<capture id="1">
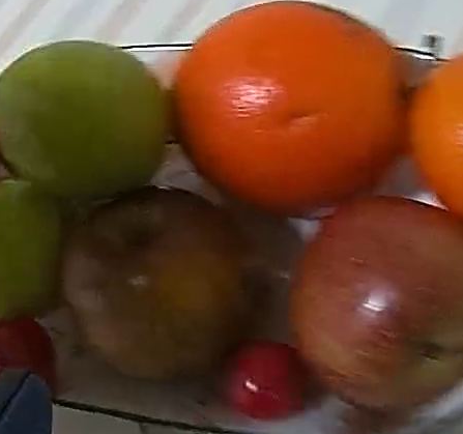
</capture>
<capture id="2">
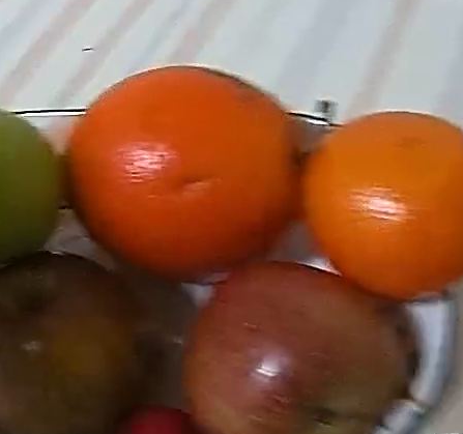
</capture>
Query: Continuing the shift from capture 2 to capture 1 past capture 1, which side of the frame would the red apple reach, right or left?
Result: right
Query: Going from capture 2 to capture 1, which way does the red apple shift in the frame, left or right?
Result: right
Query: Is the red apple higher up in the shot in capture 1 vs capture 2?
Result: yes
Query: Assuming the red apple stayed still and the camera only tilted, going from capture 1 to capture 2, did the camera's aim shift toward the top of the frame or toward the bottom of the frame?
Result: toward the top of the frame
